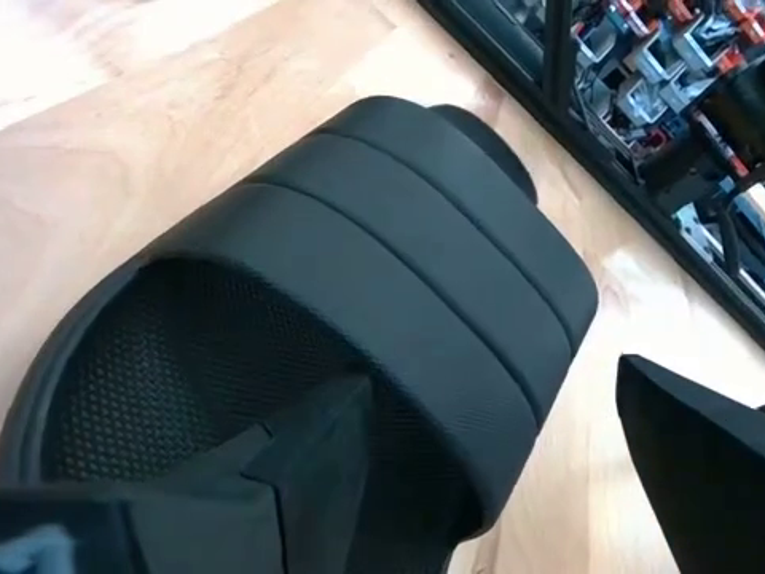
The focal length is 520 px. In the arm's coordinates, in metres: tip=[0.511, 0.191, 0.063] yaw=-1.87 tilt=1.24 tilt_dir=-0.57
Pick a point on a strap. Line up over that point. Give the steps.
Strap: pixel (456, 326)
Spot straight below the gripper: (483, 384)
Error right in the image ≈ -0.009 m
Error up in the image ≈ 0.010 m
Image right, in the arm's axes = (cos(yaw), sin(yaw)) = (cos(-1.87), sin(-1.87)) = (-0.295, -0.956)
Image up, in the arm's axes = (-sin(yaw), cos(yaw)) = (0.956, -0.295)
Move = error right × image right + error up × image up = -0.009 × (-0.295, -0.956) + 0.010 × (0.956, -0.295) = (0.012, 0.006) m
Target = tip + move = (0.511, 0.191) + (0.012, 0.006) = (0.523, 0.197) m
Length of the move = √(0.012² + 0.006²) = 0.013 m
Lined up before the move (within 0.02 m)? 0.013 < 0.02, so yes
